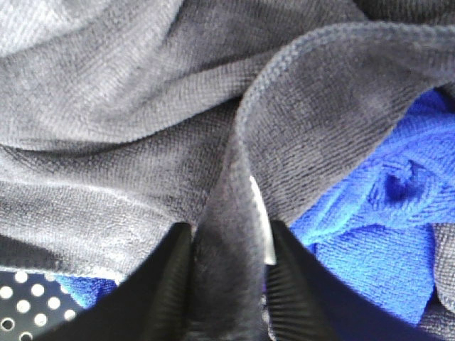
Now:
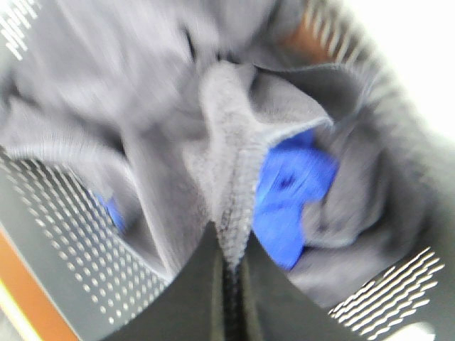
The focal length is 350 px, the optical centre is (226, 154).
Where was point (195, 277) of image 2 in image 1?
on the gripper
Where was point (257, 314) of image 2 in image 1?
on the gripper
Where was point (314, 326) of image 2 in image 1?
on the gripper
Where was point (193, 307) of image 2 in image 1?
on the gripper
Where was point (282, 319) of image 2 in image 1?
on the gripper
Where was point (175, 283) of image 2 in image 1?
on the gripper
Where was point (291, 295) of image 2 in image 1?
on the gripper
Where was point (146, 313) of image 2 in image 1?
on the gripper
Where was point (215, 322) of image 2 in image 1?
on the gripper
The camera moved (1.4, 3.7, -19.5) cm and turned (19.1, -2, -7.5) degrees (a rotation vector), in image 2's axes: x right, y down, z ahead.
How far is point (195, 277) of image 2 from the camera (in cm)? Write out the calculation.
In image 1: it moves with the camera, so can't triangulate
Depth by eye ≈ 8.2 cm
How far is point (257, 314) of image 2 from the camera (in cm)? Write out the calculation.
In image 1: it moves with the camera, so can't triangulate
Depth by eye ≈ 6.7 cm
